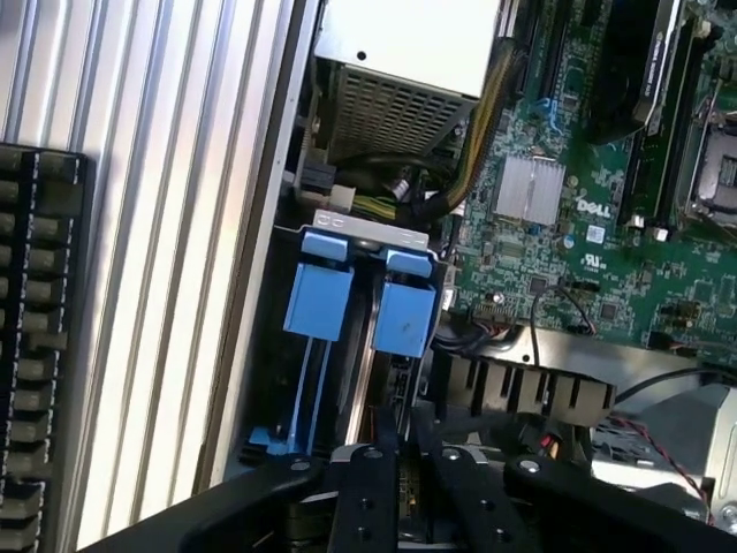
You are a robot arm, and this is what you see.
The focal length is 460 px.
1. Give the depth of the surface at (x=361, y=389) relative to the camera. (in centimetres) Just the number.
18.1
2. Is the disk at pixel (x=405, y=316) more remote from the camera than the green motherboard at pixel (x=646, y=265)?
no
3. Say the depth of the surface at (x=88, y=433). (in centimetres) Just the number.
31.8
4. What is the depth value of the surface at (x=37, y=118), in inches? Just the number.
11.9
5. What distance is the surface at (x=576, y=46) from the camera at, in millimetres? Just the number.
322
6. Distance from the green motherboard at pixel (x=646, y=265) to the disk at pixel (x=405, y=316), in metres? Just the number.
0.253
